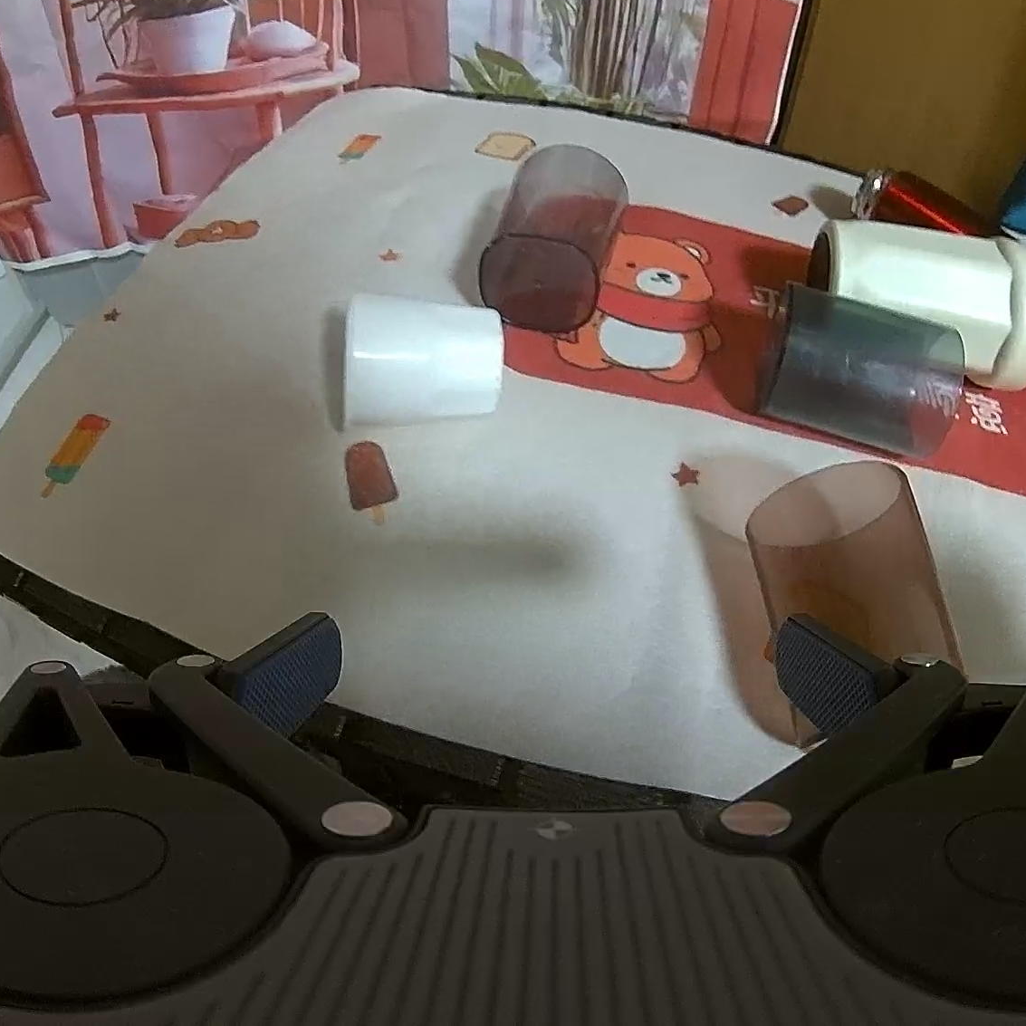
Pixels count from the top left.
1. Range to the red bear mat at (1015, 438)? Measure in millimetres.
329 millimetres
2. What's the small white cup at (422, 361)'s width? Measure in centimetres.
6.5 centimetres
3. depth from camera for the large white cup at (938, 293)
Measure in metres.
0.301 metres
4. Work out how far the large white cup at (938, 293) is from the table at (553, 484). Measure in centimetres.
21.9 centimetres
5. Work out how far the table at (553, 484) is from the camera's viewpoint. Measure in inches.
11.3 inches
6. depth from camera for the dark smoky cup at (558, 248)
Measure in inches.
11.9 inches
